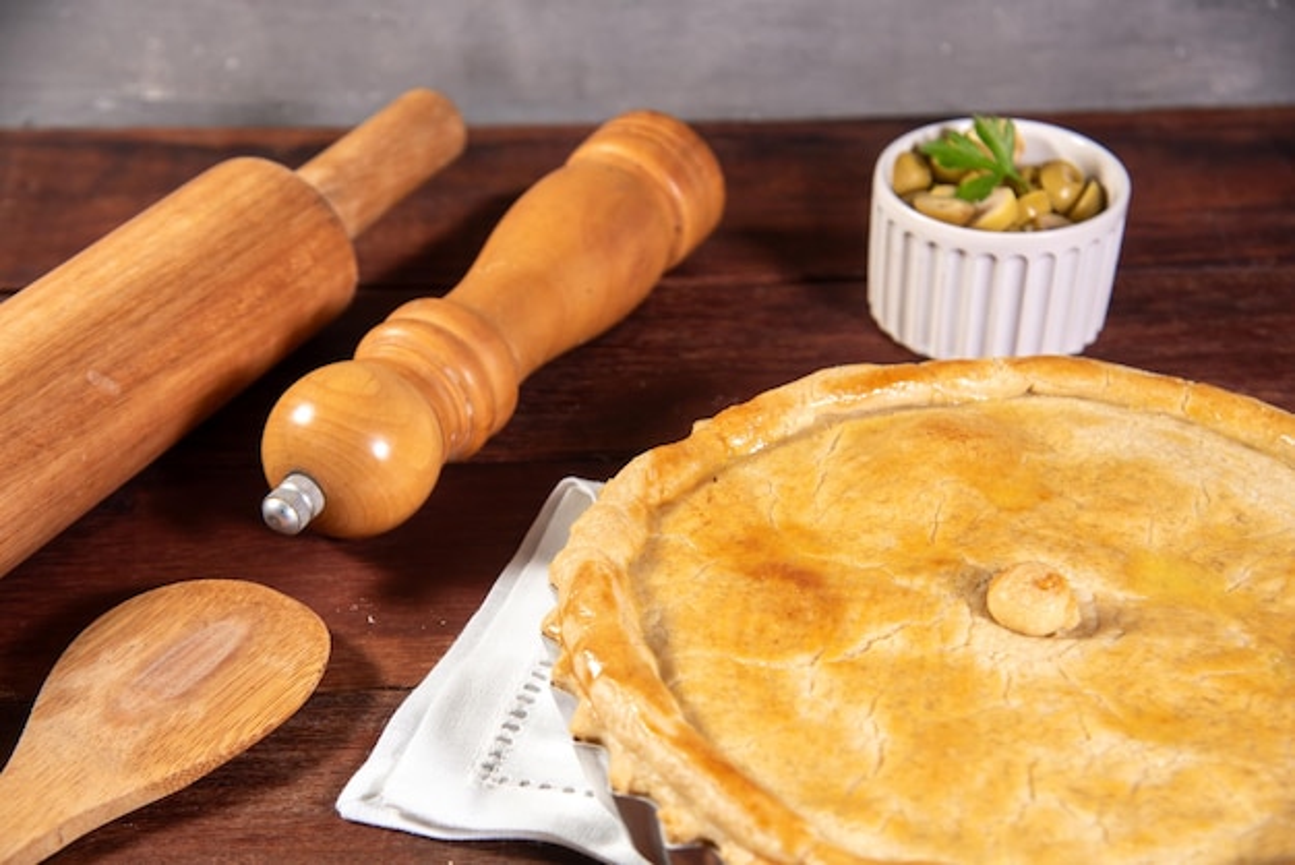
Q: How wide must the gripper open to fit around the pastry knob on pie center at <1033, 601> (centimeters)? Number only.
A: 2.3
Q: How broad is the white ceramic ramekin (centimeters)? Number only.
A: 8.6
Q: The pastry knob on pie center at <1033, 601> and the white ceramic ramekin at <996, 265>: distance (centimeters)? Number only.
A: 21.0
